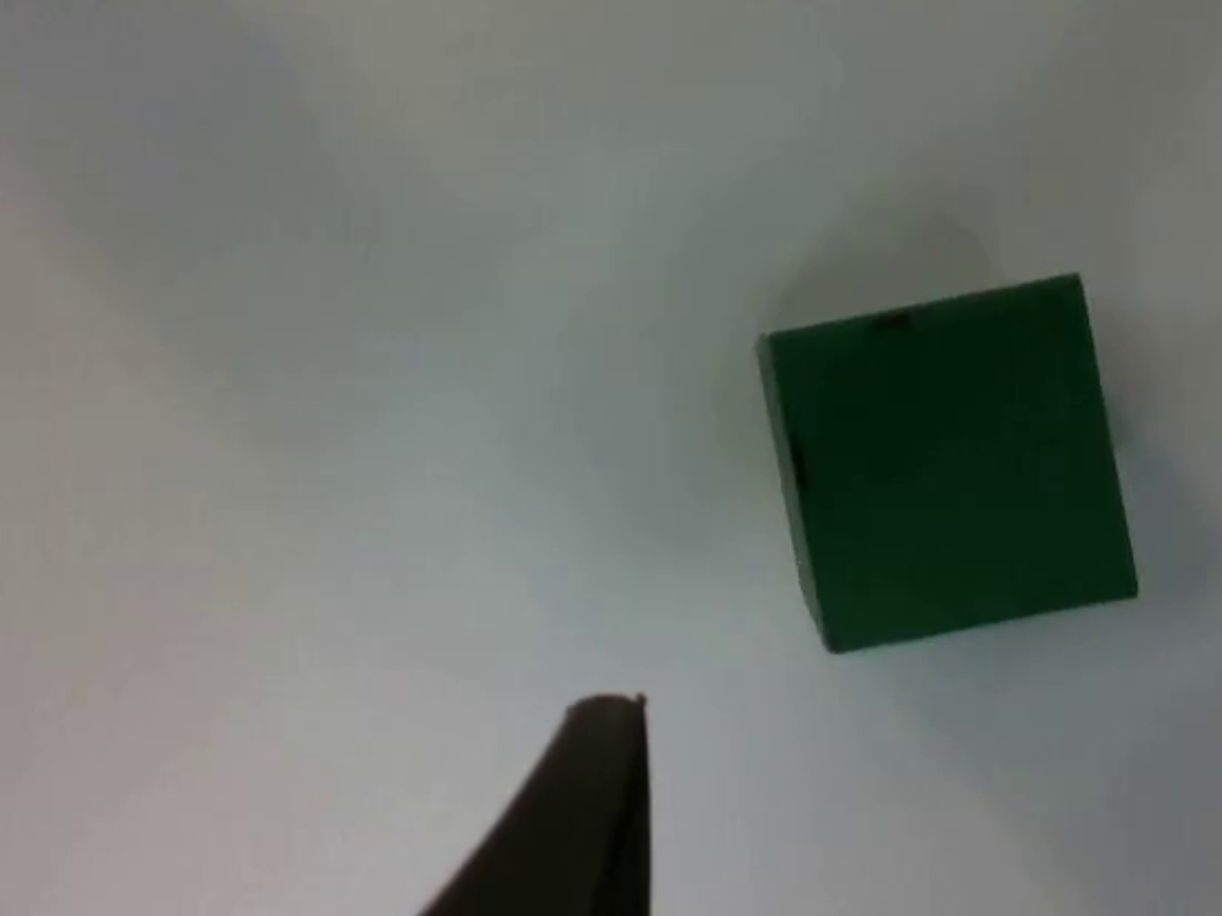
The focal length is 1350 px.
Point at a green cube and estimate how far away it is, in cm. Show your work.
Location: (948, 469)
Edges: (787, 495), (1109, 435)
Span in pixels = √((1109 − 787)² + (495 − 435)²) = 328 px
True span ≈ 5.0 cm
Depth = focal length × true span / span in pixels = 1350 × 5.0 / 328 = 20.6 cm
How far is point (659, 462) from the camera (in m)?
0.254
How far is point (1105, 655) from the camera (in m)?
0.257
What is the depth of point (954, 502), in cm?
20.7
